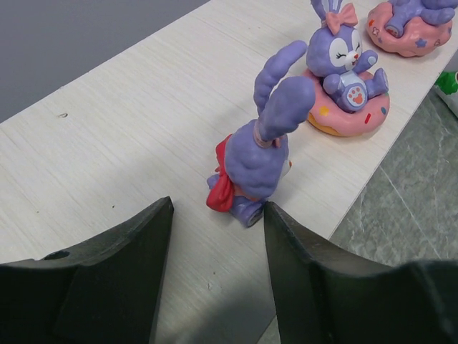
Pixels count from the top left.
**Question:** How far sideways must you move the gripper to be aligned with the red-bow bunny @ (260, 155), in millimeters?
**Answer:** Right by 19 millimeters

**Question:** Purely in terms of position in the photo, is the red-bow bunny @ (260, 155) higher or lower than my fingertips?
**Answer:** Higher

